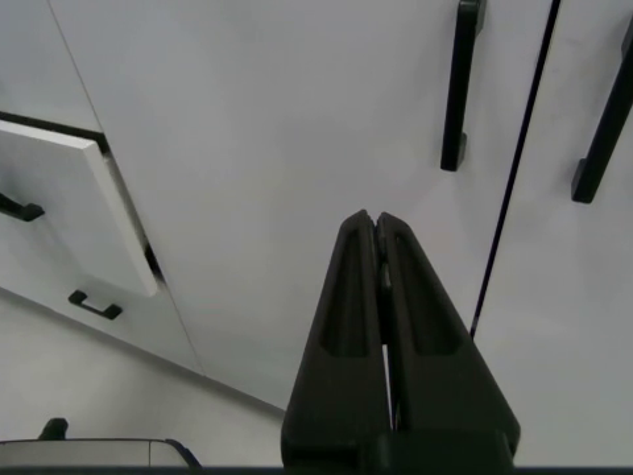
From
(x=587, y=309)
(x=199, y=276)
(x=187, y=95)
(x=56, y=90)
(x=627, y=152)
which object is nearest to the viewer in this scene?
(x=627, y=152)

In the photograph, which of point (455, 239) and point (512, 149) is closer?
point (512, 149)

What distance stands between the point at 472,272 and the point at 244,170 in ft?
0.697

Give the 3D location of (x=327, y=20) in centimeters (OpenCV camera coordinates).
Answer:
(0.7, -13.6, 26.8)

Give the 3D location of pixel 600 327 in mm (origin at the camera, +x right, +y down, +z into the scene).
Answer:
(213, 68, 308)

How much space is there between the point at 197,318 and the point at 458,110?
483 millimetres

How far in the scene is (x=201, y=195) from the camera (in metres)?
0.437

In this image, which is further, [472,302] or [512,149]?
[472,302]

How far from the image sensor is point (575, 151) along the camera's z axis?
9.63 inches

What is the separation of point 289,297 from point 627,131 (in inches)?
13.38

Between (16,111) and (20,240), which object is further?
(20,240)

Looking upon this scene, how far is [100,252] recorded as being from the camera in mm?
592

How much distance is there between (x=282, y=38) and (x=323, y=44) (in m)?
0.031

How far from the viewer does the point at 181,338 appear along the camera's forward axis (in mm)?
679

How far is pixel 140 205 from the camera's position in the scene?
19.77 inches

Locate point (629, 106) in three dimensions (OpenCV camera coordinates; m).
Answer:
(0.152, -0.064, 0.198)

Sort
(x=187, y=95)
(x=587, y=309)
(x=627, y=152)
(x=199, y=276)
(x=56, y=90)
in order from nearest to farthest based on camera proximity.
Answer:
(x=627, y=152)
(x=587, y=309)
(x=187, y=95)
(x=56, y=90)
(x=199, y=276)

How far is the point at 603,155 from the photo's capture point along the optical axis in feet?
0.711

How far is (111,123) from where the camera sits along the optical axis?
1.433 ft

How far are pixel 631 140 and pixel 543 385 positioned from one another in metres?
0.238

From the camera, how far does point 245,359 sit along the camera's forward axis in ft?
2.016

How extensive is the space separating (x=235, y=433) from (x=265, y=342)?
28.2 centimetres

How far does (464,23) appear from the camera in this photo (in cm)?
20.8
